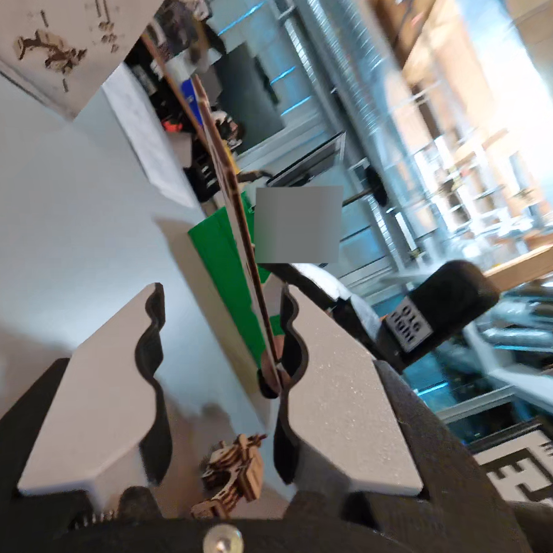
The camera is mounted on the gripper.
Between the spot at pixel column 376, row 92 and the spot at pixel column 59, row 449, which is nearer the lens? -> Should be the spot at pixel column 59, row 449.
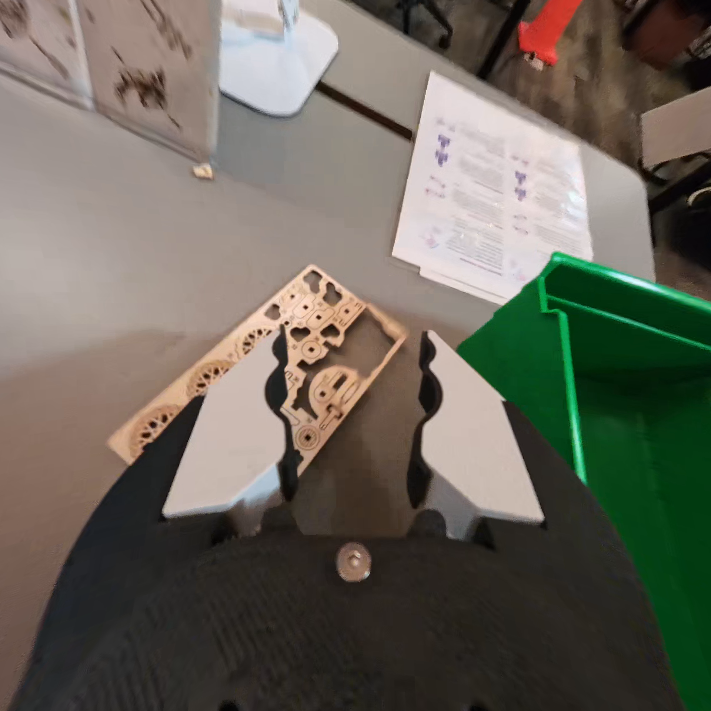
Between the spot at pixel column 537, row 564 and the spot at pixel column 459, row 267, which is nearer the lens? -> Should be the spot at pixel column 537, row 564.
